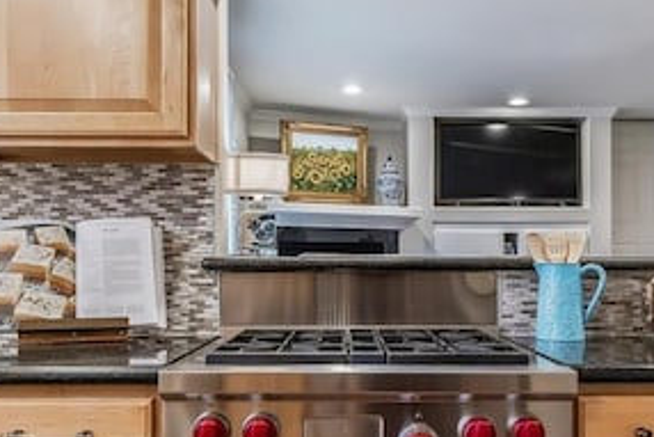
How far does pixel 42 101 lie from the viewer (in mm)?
1622

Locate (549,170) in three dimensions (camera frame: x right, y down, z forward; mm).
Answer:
(1968, -411, 6098)

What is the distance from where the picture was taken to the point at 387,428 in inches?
50.7

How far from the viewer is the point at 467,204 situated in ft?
19.9

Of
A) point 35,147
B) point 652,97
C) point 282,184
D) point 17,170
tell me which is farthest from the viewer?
point 652,97

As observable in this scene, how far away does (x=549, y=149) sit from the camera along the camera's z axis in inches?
241

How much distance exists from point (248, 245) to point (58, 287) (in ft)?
5.67

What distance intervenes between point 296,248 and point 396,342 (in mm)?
4462

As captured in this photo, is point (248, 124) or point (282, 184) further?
point (248, 124)

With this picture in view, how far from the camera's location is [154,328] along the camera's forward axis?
1.89 meters

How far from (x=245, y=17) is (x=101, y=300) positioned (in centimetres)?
250

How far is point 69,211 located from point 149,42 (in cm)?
56

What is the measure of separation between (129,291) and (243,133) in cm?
406

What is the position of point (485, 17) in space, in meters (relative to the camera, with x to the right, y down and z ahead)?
(0.88, -1.09, 3.87)

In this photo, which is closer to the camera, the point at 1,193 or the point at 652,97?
the point at 1,193

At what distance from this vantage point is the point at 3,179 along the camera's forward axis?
1952 millimetres

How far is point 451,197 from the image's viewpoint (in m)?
6.11

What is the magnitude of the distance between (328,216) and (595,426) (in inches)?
185

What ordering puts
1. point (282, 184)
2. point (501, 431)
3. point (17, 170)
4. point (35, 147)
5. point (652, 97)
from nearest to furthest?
1. point (501, 431)
2. point (35, 147)
3. point (17, 170)
4. point (282, 184)
5. point (652, 97)

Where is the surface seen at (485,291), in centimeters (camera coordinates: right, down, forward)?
(44, 20, 188)

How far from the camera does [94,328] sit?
1.78 meters

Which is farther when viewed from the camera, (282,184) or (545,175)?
(545,175)

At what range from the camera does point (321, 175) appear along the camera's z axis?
20.2 ft
